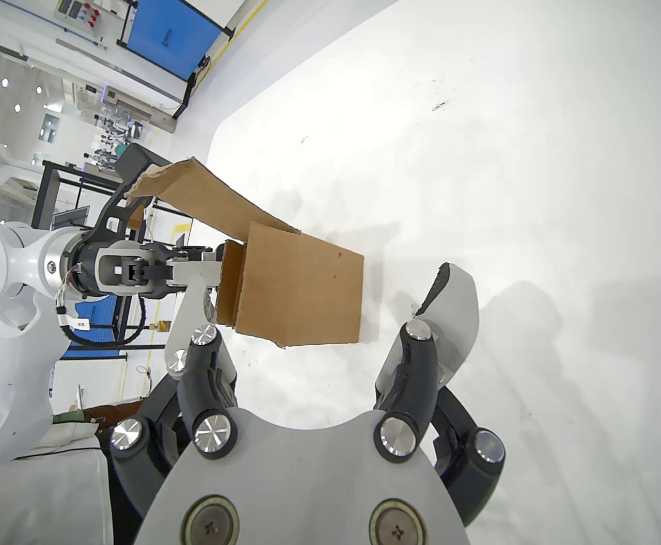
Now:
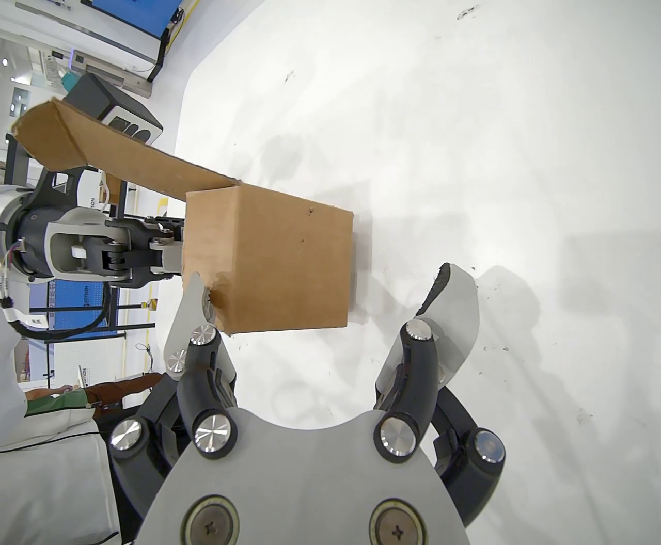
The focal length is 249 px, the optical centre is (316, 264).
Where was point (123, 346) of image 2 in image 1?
[123, 368]
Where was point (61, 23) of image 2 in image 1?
[97, 61]
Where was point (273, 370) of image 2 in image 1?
[279, 384]
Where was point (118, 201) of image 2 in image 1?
[139, 226]
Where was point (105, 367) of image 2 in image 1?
[103, 389]
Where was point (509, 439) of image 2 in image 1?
hidden
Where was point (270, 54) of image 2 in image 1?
[290, 118]
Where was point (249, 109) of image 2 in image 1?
[271, 160]
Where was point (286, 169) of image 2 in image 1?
[299, 212]
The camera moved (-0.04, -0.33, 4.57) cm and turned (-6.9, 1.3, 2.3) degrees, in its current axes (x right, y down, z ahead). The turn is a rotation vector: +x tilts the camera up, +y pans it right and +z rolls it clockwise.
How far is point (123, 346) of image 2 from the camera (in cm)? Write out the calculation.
In image 1: (123, 368)
Lens distortion: small
Corrected for the turn = (123, 368) rotated by (6.9, -1.3, -2.3) degrees = (126, 343)
Shift in x = 126 − 123 = 3 px, too small to triangulate
Estimated depth ≈ 349.1 cm
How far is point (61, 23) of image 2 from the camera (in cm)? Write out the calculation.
In image 1: (97, 61)
Lens distortion: too large to triangulate
Estimated depth ≈ 253.8 cm
